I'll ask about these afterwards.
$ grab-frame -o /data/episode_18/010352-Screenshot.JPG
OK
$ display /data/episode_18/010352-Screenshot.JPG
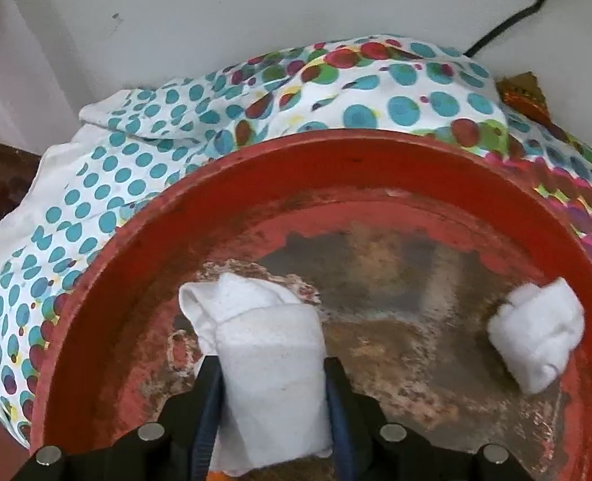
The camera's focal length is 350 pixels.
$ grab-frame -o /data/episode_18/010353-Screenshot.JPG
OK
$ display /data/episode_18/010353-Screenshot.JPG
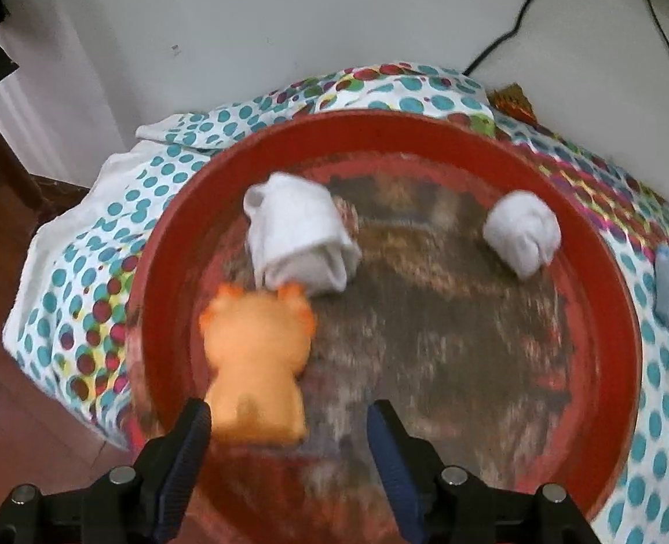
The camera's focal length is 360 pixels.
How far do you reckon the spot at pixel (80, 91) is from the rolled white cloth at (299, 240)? Around 31.7 in
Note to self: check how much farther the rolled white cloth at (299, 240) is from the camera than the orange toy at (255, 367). Around 1.2 in
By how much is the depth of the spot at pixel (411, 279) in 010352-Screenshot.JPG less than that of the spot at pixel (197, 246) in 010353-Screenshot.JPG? 1.5 in
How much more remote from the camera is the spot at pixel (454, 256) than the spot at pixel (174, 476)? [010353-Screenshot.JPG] Around 6.7 in
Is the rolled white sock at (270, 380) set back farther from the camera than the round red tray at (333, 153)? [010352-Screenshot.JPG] No
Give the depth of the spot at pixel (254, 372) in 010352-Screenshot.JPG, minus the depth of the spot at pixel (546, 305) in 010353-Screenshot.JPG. -4.8 in
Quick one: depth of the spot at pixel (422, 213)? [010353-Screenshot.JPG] Around 10.2 in
